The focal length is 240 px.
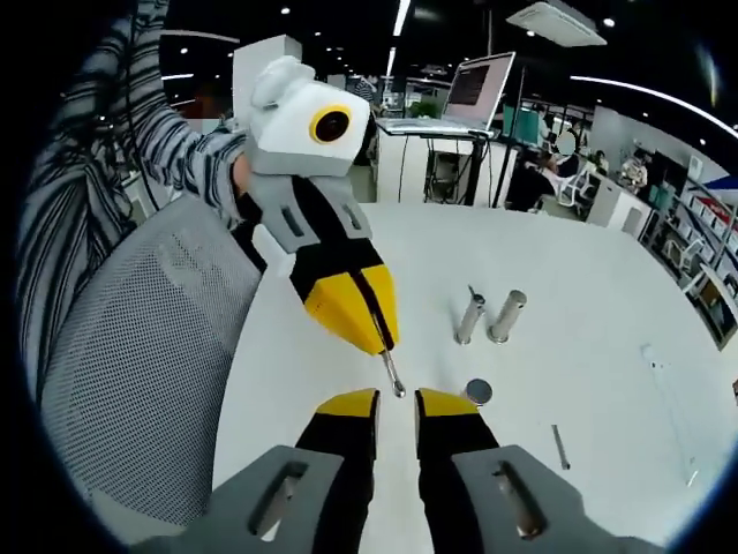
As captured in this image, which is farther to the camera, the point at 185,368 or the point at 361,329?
the point at 185,368

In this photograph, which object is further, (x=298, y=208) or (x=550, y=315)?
(x=550, y=315)

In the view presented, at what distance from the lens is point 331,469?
54 mm

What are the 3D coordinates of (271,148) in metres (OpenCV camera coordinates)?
(-0.066, -0.078, 0.116)

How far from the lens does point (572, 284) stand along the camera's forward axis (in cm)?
32.8

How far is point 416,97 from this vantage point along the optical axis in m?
3.55

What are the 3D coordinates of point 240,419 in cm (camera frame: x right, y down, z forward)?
(-13.3, 12.7, 17.0)

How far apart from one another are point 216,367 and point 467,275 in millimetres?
349

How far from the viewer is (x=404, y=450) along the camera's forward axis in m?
0.16

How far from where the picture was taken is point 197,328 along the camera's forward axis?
21.3 centimetres

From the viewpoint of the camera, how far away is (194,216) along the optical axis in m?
0.23

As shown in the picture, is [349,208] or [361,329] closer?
[361,329]

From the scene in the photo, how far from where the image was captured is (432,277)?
329mm

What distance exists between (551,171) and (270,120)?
8.237 feet

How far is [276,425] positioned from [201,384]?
4.09 inches

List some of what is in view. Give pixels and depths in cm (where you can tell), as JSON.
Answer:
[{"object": "mesh chair", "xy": [127, 371]}, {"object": "loose cotter pin", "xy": [559, 447], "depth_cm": 14.5}, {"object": "thin cotter pin", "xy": [393, 373]}]

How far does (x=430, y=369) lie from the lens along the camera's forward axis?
0.22 m

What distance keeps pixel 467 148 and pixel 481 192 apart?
0.40m
